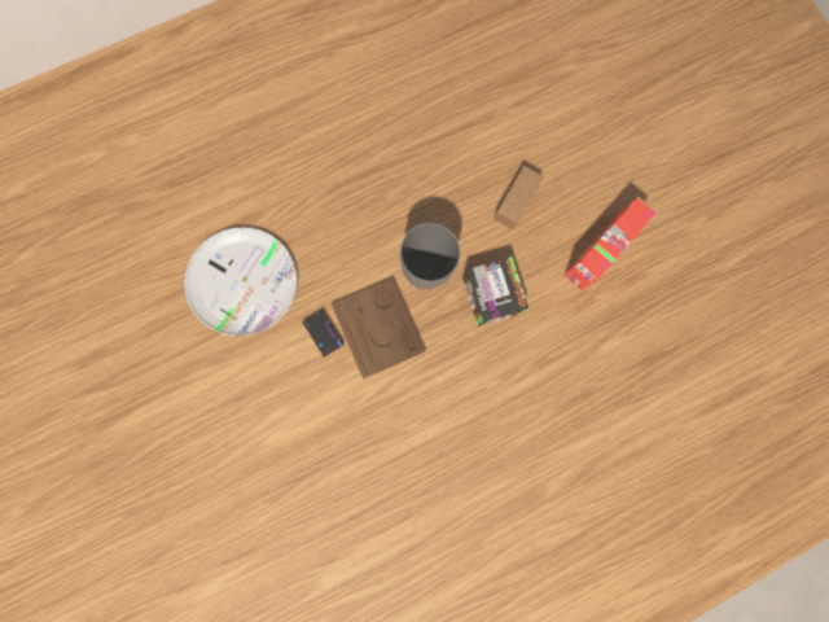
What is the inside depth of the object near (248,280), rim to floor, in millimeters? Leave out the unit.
10

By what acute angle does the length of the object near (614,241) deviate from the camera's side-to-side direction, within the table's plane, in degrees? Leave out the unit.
48

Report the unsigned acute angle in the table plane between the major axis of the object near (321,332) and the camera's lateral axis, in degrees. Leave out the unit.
57

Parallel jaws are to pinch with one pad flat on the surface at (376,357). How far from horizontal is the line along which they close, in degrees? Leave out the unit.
90

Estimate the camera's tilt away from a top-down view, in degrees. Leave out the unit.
10

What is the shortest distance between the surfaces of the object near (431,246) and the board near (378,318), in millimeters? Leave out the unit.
16

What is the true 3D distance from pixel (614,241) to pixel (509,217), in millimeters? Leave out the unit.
138

